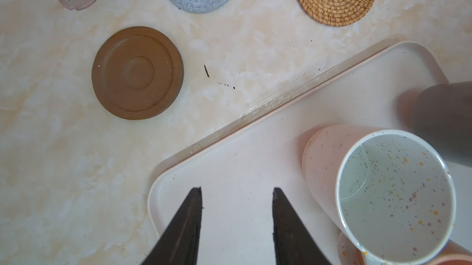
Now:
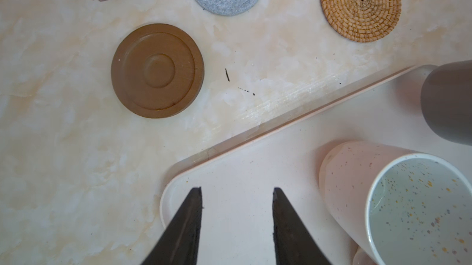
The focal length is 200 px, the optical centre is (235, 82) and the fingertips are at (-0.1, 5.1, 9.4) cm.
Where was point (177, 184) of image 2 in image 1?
[164, 182]
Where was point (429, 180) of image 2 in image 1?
[404, 156]
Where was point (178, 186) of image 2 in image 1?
[165, 183]
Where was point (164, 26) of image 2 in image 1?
[141, 29]
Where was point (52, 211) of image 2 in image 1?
[46, 217]
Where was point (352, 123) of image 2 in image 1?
[333, 107]
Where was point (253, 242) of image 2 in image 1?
[242, 233]
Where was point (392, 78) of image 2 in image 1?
[370, 59]
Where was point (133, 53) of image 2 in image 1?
[112, 58]
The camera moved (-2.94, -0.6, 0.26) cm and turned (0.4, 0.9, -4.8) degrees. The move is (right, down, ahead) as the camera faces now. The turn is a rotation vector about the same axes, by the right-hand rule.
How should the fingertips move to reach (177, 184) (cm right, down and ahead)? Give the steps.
In image 1: (164, 182)
Lens distortion: small
Without the rotation = (164, 182) rotated by (-0.4, -0.9, 4.8) degrees = (152, 178)
Disparity in x = 152 − 177 = -25 px
Pixels from centre = 152 − 235 = -83 px
Depth = (focal length × move right − pixels from centre × move ahead) / disparity = (200 × (-2.94) − (-83) × 0.26) / (-25) = (-588 − (-21.58)) / (-25) = -566.42 / (-25) = 22.7 cm
Right of the camera ≈ -6.6 cm
Down from the camera ≈ 10.8 cm
Offset = (right, down, depth) − fingertips = (-6.6, 10.8, 22.7) − (-0.1, 5.1, 9.4) = (-6.5, 5.7, 13.3) cm
Is that point where the fingertips would close? no
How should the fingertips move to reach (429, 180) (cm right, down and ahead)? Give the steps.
In image 1: (404, 156)
Lens distortion: small
Without the rotation = (404, 156) rotated by (-0.4, -0.9, 4.8) degrees = (392, 170)
Disparity in x = 392 − 429 = -37 px
Pixels from centre = 392 − 235 = 157 px
Depth = (focal length × move right − pixels from centre × move ahead) / disparity = (200 × (-2.94) − 157 × 0.26) / (-37) = (-588 − 40.82) / (-37) = -628.82 / (-37) = 17.0 cm
Right of the camera ≈ 16.5 cm
Down from the camera ≈ 7.8 cm
Offset = (right, down, depth) − fingertips = (16.5, 7.8, 17.0) − (-0.1, 5.1, 9.4) = (16.6, 2.7, 7.6) cm
Is that point where the fingertips would close? no
